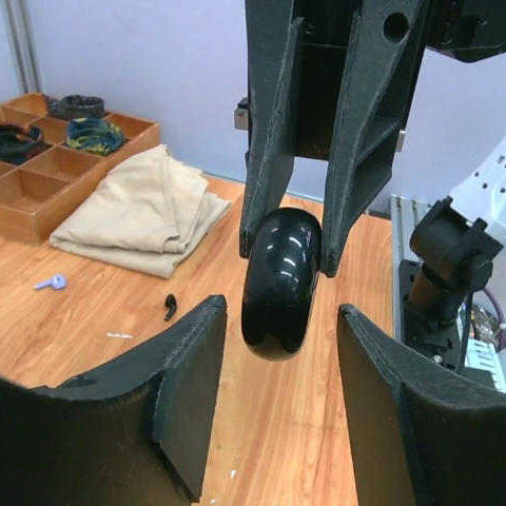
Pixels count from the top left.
Input: I need the lilac earbud at the black charging case at pixel (280, 276). Do I move it left or right in the picture?
Output: Right
Input: hey, quick one: if someone slid the black charging case at pixel (280, 276) over to the lilac earbud, would it be getting closer to the camera or farther from it?
Output: Farther
